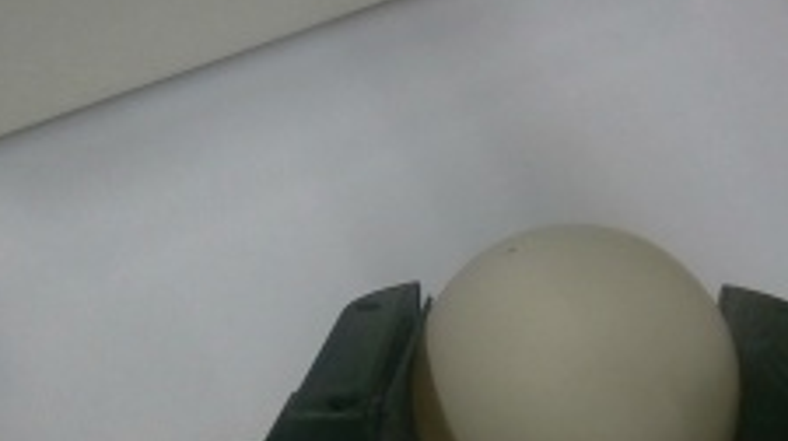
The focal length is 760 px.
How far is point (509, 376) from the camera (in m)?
0.085
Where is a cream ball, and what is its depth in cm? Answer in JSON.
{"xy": [576, 390], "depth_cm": 8.3}
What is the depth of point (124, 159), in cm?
27.8
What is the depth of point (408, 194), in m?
0.291
